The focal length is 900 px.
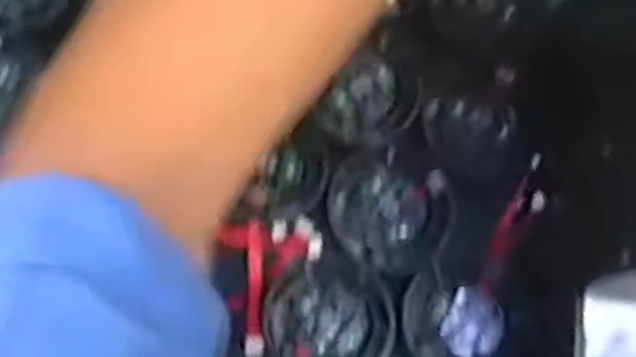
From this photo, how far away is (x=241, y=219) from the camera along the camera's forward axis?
1.280 feet

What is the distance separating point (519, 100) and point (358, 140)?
0.074 meters

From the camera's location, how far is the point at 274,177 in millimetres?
389

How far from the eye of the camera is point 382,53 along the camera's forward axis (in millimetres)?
405

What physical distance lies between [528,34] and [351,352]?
6.34 inches

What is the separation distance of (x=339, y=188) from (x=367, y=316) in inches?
2.15

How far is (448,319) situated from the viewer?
1.270 ft

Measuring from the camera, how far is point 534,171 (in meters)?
0.405

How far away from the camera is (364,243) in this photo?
386mm

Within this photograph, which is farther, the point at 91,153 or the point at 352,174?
the point at 352,174

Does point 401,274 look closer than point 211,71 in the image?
No

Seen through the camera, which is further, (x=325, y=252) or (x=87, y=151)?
(x=325, y=252)

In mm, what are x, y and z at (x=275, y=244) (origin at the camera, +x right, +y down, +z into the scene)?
(-18, 28, 385)

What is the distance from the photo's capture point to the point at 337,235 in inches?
15.19

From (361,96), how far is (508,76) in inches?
2.61

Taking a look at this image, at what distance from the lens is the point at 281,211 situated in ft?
1.270

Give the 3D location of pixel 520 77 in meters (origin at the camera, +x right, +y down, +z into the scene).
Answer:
(0.089, -0.045, 0.409)

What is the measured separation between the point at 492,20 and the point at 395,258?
11.8 centimetres

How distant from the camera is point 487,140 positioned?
405mm

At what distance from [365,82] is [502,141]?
65 millimetres

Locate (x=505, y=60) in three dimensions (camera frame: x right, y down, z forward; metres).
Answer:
(0.083, -0.053, 0.411)
